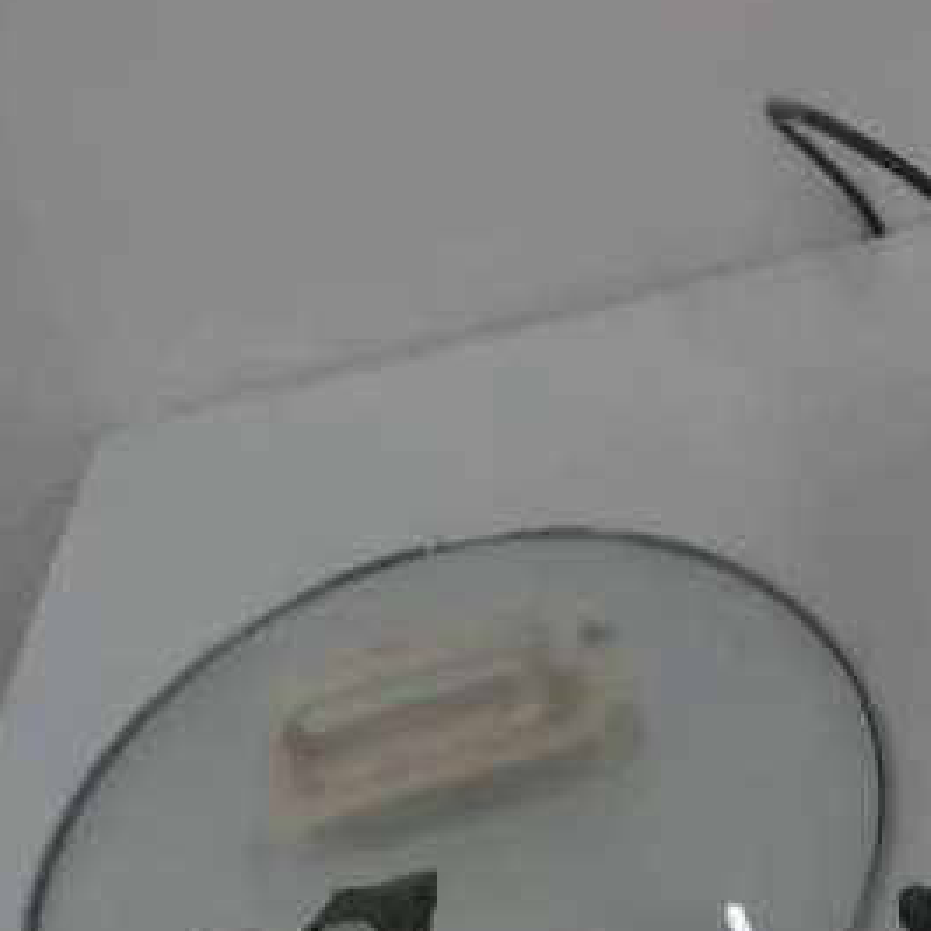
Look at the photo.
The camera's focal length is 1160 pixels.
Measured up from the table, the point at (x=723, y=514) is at 0 millimetres.
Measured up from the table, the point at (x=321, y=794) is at 36 millimetres.
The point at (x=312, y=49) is 159 millimetres above the table.
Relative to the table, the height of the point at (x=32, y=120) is 160 millimetres.
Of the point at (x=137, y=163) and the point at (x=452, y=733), the point at (x=452, y=733) is lower.
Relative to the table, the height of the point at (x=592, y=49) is 129 millimetres.
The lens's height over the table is 283 millimetres.
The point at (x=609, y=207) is 49 millimetres above the table.
